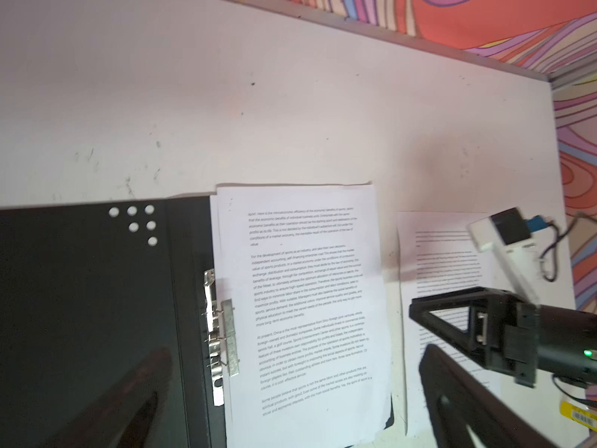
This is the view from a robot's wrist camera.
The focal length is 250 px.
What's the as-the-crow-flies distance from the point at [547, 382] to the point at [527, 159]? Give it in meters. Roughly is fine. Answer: Close to 0.40 m.
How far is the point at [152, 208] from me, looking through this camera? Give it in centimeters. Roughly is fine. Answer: It's roughly 25 cm from the lens.
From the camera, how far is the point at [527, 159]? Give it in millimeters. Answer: It's 507 mm away.
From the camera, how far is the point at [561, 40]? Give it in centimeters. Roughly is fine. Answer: Approximately 48 cm.
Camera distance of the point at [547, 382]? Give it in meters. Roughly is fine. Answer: Looks like 0.49 m.
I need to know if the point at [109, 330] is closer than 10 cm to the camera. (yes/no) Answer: No.
